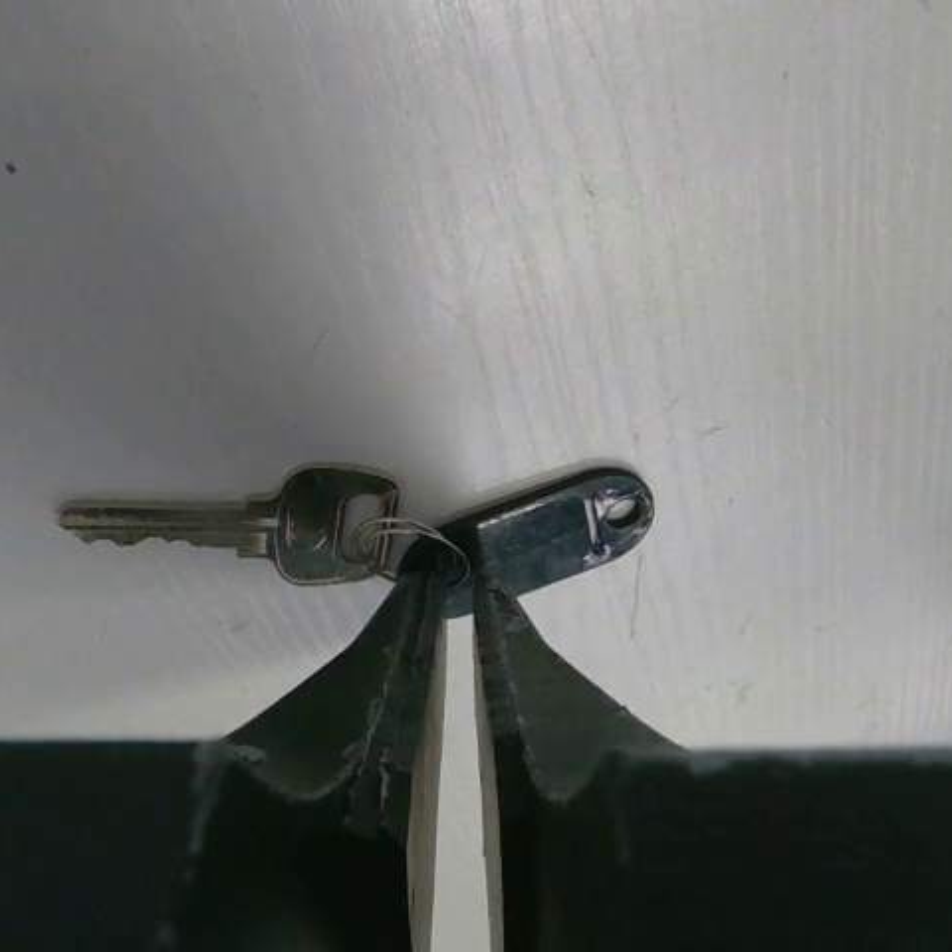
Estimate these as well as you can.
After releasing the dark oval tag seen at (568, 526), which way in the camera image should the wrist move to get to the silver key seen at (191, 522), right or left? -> left
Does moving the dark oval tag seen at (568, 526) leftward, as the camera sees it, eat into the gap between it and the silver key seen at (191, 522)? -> yes
